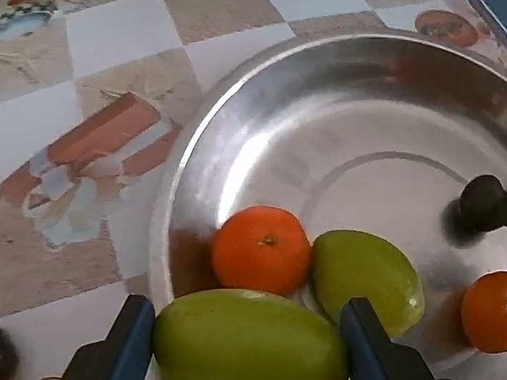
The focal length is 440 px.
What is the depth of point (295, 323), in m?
0.105
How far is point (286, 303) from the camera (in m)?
0.111
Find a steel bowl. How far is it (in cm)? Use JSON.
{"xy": [368, 129], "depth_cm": 22.3}
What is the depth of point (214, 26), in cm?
25.2
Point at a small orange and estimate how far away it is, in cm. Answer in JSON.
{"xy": [260, 248], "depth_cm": 16.1}
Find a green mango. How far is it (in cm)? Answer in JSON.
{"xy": [233, 352], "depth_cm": 10.1}
